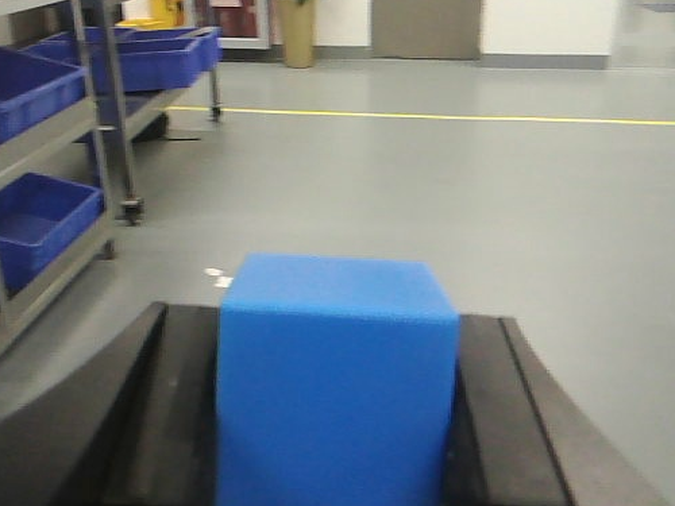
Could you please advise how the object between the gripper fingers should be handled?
Keep a steady, gentle grip.
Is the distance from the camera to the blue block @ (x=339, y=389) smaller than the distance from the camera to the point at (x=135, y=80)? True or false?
true
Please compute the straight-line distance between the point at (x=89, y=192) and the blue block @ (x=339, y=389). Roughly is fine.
2.1 m
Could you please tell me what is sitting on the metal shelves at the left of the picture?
Those are open blue plastic bins.
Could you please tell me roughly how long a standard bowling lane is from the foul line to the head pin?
About 18.3 metres (60 feet).
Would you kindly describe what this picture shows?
A blue block is held between two dark gripper fingers above a grey floor, with wheeled shelving on the left and a yellow line across the floor further back.
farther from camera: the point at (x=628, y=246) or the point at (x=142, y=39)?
the point at (x=142, y=39)
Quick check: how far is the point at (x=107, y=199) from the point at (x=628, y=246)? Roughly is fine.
1.7 m
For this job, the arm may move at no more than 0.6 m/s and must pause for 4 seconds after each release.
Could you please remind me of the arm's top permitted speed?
The arm may move at up to 0.6 m/s.
